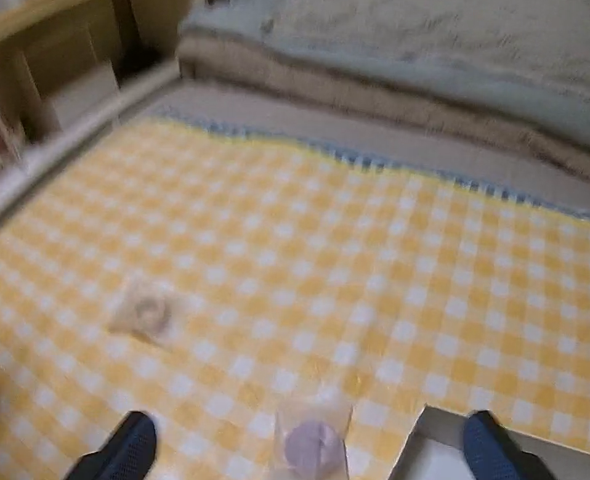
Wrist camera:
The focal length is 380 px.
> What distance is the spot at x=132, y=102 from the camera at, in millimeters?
roughly 680 millimeters
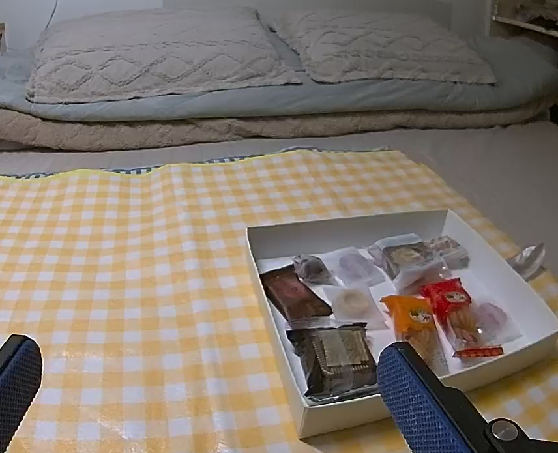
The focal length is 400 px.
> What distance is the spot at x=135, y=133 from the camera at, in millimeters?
roughly 898 millimeters
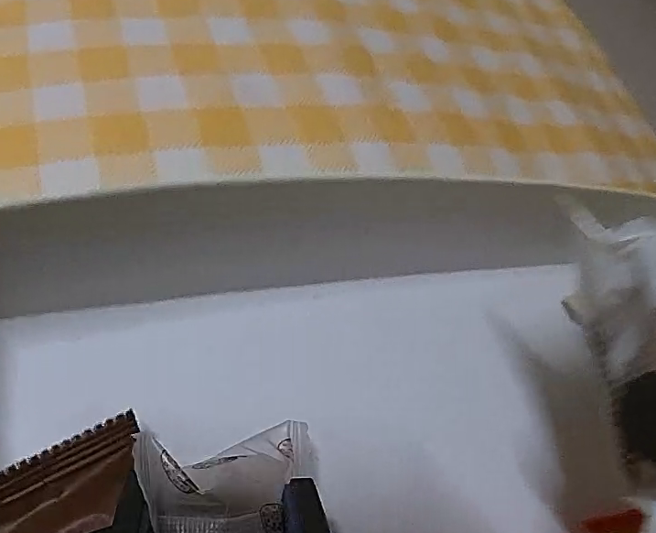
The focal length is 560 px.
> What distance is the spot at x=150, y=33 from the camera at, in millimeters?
roughly 204 millimeters
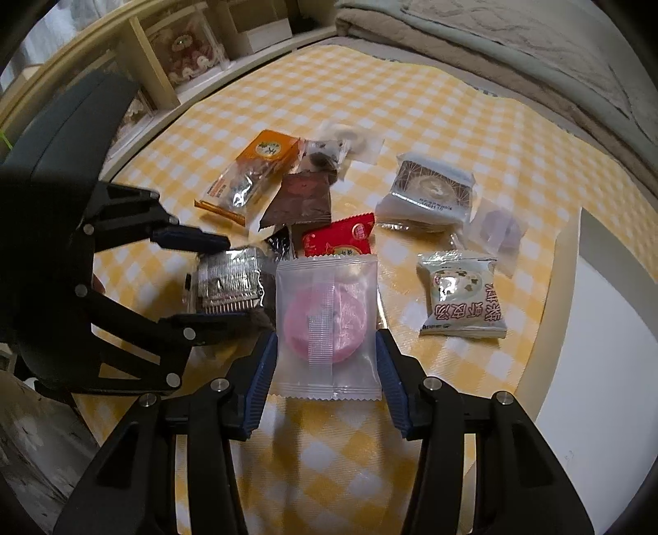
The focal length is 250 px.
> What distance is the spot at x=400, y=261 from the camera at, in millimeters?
roughly 187 millimeters
